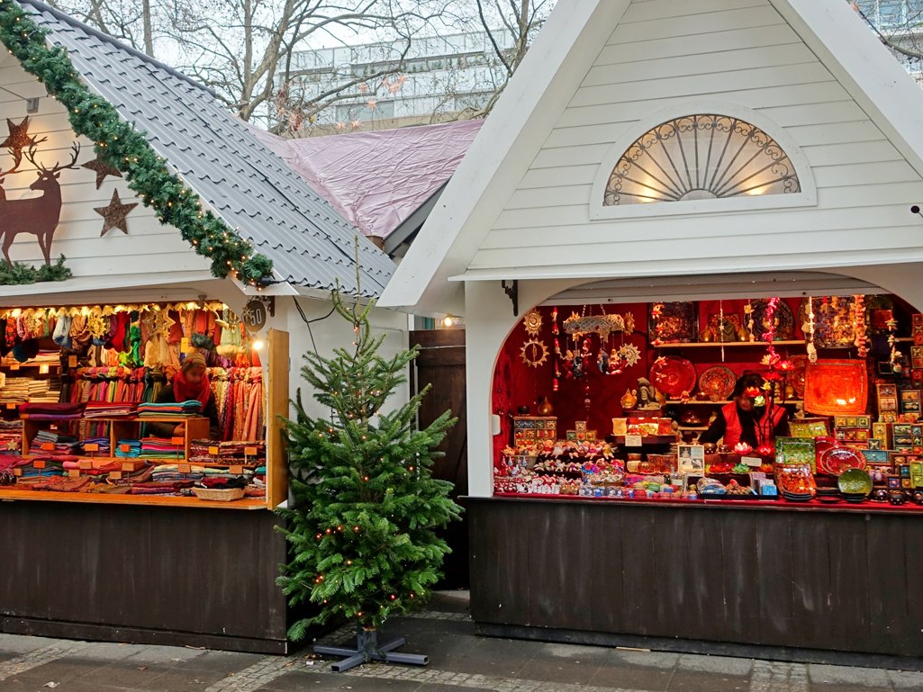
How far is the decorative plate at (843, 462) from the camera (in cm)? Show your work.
Edges: (817, 469), (862, 455)
Real size ≈ 36.7 cm
Apparent size = √((862 - 817)² + (469 - 455)²) = 47 px
Focal length ≈ 980 px
Distance from the camera = focal length · real size / apparent size = 980 · 36.7 / 47 = 765.2 cm
